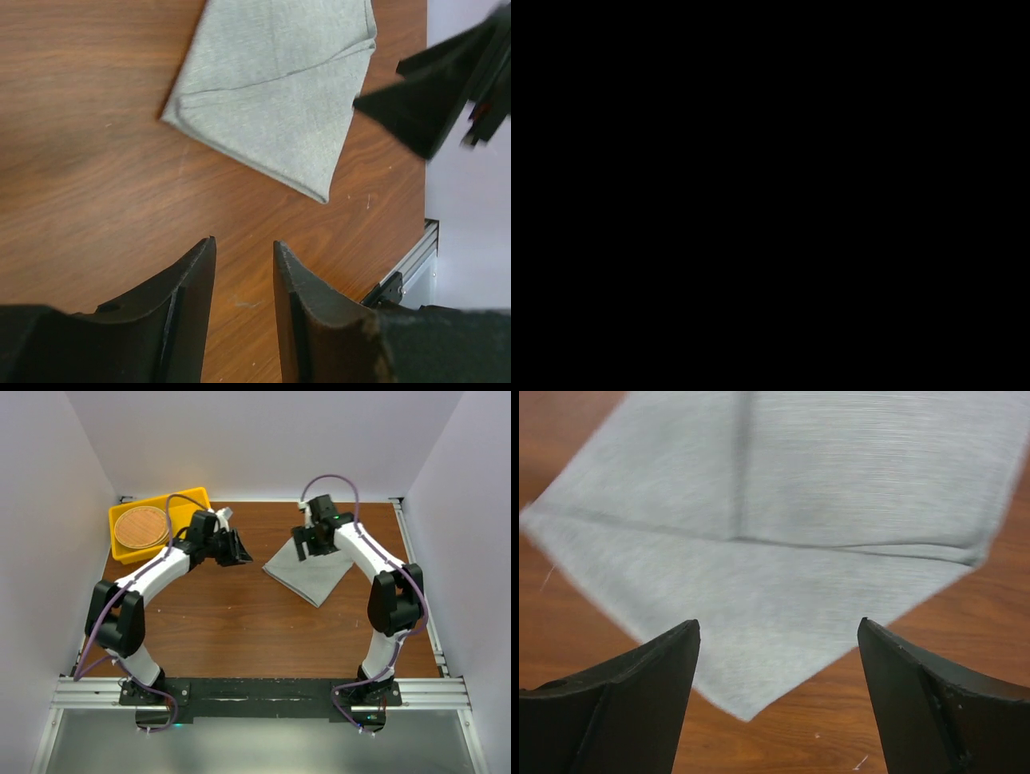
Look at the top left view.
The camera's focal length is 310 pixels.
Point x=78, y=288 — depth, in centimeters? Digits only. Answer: 23
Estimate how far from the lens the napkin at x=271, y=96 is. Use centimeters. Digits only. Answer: 32
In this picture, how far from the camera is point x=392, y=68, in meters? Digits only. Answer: 0.49
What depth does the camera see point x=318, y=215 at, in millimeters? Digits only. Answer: 419
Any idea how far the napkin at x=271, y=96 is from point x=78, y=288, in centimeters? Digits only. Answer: 25
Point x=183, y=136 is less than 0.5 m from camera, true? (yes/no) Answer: yes
